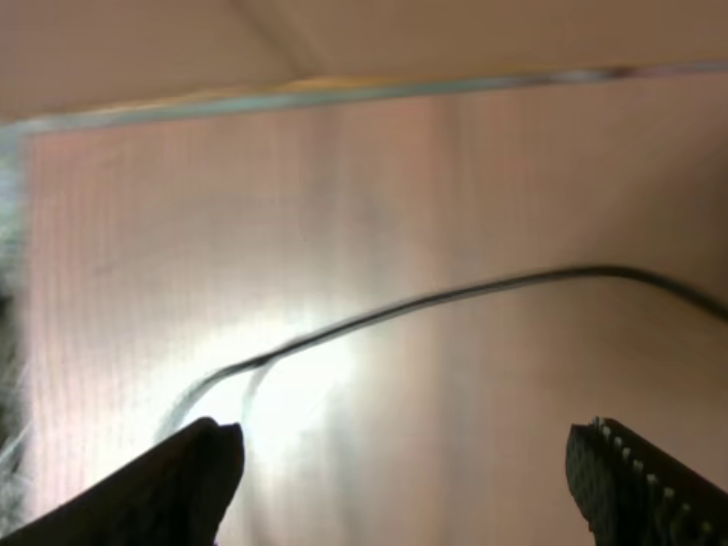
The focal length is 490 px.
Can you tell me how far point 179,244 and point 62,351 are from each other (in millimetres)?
100

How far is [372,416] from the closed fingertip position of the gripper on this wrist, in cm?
17.5

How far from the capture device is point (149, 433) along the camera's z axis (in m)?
0.297

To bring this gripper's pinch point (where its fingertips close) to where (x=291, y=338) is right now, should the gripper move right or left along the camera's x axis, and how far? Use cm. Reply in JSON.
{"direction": "left", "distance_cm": 4.7}

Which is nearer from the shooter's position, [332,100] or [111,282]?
[332,100]

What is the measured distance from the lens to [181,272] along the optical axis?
294 millimetres

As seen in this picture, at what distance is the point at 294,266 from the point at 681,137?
0.689ft

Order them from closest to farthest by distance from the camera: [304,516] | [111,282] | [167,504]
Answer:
[167,504], [304,516], [111,282]

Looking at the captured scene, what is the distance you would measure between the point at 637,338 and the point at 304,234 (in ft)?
0.597

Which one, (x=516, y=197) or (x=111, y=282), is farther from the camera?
(x=111, y=282)

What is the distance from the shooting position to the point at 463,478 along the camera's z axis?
0.826ft

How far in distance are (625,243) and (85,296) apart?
30.7 cm

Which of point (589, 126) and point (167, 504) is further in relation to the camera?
point (589, 126)

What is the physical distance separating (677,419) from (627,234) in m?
0.094

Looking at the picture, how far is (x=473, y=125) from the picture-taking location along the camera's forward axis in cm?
25.5

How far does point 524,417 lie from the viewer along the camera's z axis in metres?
0.245

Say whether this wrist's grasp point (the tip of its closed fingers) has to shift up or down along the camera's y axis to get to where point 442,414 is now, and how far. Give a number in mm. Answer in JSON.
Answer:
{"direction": "down", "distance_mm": 40}

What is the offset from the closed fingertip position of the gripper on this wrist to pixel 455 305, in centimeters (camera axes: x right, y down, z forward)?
(4.1, -1.7, 16.0)

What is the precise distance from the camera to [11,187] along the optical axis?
324mm

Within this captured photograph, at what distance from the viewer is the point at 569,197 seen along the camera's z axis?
24.2 centimetres

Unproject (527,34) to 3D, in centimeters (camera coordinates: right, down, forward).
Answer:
(7.7, -11.3, 22.7)

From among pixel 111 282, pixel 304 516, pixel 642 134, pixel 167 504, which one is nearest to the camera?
pixel 167 504

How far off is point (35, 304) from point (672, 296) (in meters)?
0.363

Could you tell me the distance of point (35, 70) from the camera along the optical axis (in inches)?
11.27

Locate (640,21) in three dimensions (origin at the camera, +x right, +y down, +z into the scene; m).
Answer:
(0.125, -0.113, 0.210)

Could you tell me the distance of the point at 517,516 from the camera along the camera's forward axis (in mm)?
245

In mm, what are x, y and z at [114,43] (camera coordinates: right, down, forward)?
(-126, -117, 260)
